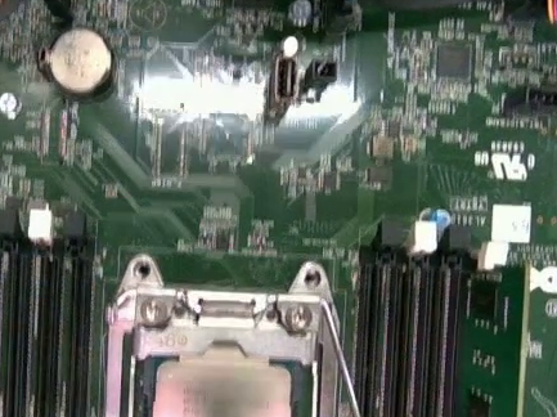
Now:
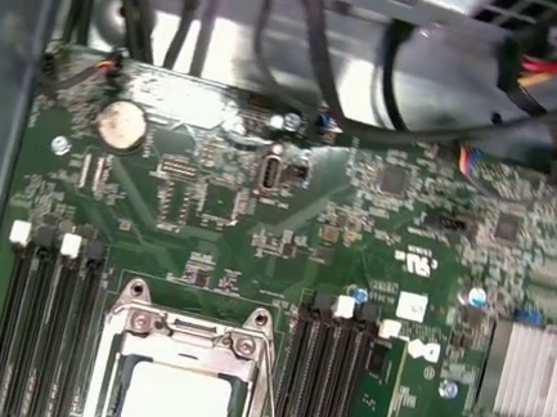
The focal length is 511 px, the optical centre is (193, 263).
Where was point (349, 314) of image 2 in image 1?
[432, 246]
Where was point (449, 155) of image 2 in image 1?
[524, 9]
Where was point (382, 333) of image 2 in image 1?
[484, 264]
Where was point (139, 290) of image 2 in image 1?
[145, 270]
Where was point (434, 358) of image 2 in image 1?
[555, 287]
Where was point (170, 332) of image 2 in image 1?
[195, 317]
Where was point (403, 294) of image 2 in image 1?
[496, 208]
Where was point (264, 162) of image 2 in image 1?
[275, 70]
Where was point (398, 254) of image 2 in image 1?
[478, 157]
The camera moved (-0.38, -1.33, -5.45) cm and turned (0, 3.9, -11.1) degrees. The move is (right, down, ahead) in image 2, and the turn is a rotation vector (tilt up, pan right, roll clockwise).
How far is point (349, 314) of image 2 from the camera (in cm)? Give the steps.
Same point in image 1: (432, 246)
Lens distortion: small
Corrected for the turn = (432, 246) rotated by (0, -3.9, 11.1) degrees = (390, 288)
Shift in x = 390 - 349 = 41 px
Pixels from centre = 390 - 193 = 197 px
Depth = (focal length * move right - pixels from centre * move ahead) / shift = (511 * (-0.38) - 197 * (-5.45)) / 41 = (-194.18 - (-1073.65)) / 41 = 879.47 / 41 = 21.5 cm
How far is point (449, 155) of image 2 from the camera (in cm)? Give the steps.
Same point in image 1: (524, 9)
Lens distortion: small
Corrected for the turn = (524, 9) rotated by (0, -3.9, 11.1) degrees = (517, 82)
Shift in y = 82 - 155 = -73 px
Pixels from centre = 82 - 263 = -181 px
Depth = (focal length * move down - pixels from centre * move ahead) / shift = (511 * (-1.33) - (-181) * (-5.45)) / (-73) = (-679.63 - 986.45) / (-73) = -1666.08 / (-73) = 22.8 cm
